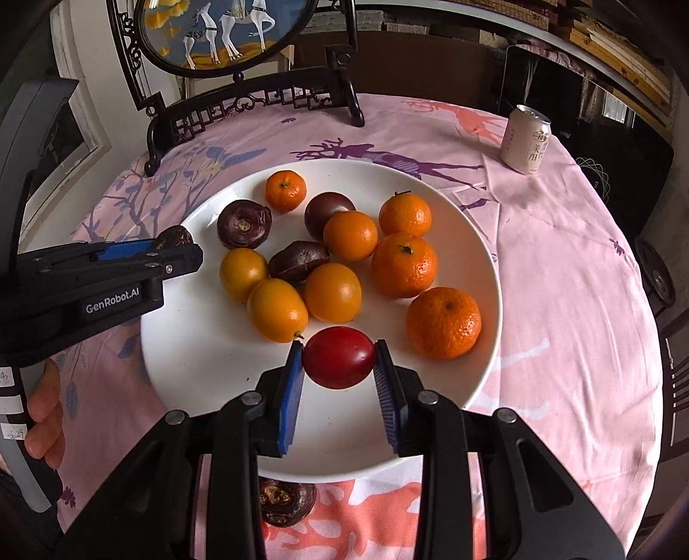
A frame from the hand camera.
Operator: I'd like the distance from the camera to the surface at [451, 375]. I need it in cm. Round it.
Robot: approximately 14 centimeters
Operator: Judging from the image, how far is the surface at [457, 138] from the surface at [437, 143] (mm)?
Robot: approximately 50 millimeters
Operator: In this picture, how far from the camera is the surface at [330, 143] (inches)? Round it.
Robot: approximately 13 inches
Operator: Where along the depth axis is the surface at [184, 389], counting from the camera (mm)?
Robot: approximately 137 millimeters
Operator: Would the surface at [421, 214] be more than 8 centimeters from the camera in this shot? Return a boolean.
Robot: true
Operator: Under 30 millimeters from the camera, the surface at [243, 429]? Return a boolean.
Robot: false
